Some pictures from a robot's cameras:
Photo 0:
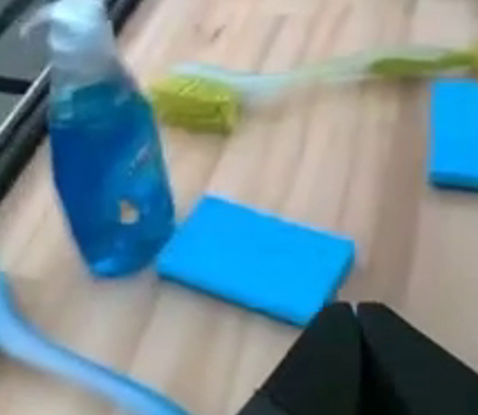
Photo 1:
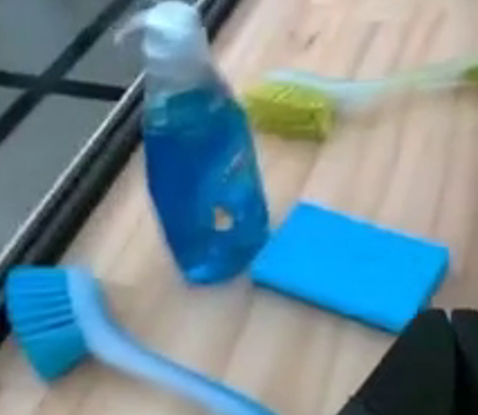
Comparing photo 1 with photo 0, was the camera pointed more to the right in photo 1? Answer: no
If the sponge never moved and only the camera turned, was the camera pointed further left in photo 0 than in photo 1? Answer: no
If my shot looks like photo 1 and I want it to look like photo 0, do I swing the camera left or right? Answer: right
